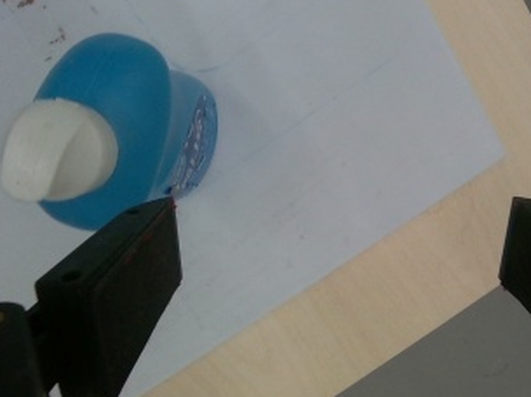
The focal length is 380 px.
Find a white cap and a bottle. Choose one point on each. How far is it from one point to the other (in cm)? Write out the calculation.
White cap: pixel (60, 155), depth: about 11.6 cm
Bottle: pixel (110, 140), depth: about 13.4 cm
Difference across the image: about 1.0 cm
Depth difference = 13.4 - 11.6 = 1.8 cm
Straight-line distance = sqrt(difference across the image^2 + depth difference^2) = sqrt(1.0^2 + 1.8^2) = 2.1 cm
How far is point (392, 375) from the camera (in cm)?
117.5
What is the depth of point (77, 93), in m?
0.135
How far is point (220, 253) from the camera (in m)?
0.324
